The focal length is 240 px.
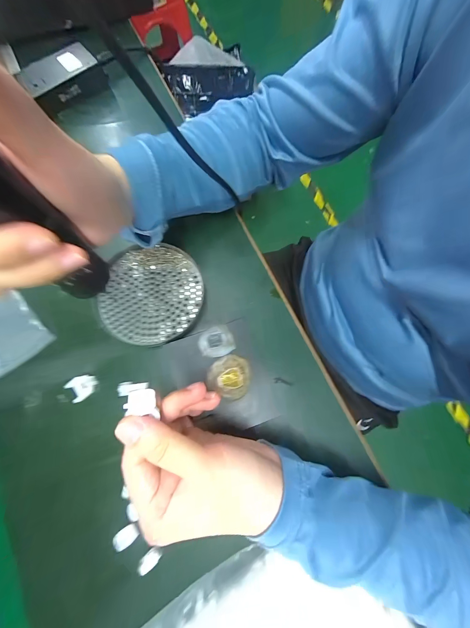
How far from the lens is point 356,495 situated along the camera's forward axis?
18.8cm

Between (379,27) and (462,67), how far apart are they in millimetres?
67

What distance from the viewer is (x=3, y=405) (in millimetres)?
247

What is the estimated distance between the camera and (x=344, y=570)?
157mm

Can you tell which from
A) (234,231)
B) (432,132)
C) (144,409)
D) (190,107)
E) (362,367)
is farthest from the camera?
(190,107)

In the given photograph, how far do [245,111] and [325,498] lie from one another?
0.370 meters

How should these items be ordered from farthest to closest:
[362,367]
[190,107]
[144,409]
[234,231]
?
[190,107], [362,367], [234,231], [144,409]

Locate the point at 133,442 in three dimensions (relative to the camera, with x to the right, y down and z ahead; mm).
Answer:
(-58, 74, 140)

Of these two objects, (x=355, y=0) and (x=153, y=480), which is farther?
(x=355, y=0)

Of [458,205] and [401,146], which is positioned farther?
[401,146]

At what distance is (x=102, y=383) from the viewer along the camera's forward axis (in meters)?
0.254

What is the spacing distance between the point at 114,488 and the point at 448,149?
1.317 feet

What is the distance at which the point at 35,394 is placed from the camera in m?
0.249

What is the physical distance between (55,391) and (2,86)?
257mm

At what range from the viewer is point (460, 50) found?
155 millimetres

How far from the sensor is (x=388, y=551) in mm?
162

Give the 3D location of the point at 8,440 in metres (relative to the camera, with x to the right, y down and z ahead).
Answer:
(-0.227, 0.127, 0.243)

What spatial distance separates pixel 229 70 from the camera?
89.9 cm

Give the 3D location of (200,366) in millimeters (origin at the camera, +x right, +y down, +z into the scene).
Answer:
(-35, 53, 244)

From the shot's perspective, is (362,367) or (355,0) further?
(362,367)

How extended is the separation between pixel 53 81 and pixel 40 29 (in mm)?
148

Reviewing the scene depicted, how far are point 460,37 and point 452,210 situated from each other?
0.106m

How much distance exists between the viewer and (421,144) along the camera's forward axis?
19.8 cm
